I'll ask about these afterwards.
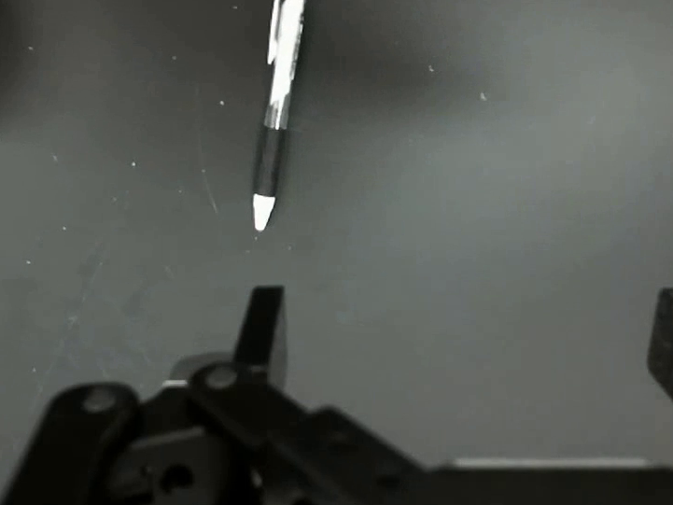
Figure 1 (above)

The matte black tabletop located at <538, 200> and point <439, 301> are 76 millimetres apart.
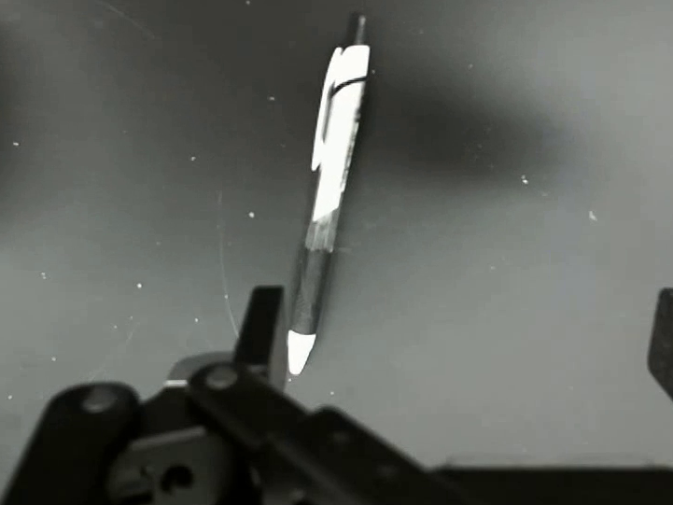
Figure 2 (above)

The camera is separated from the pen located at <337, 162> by 252 millimetres.
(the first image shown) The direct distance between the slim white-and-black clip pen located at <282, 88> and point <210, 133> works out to 44 millimetres.
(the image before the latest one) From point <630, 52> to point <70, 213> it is 295 millimetres.
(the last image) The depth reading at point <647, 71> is 241 millimetres.
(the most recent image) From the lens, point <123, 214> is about 272 millimetres away.
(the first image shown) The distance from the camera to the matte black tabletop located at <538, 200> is 355 millimetres.
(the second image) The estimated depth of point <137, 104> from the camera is 258 millimetres.
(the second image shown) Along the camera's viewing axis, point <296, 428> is 95 millimetres out.
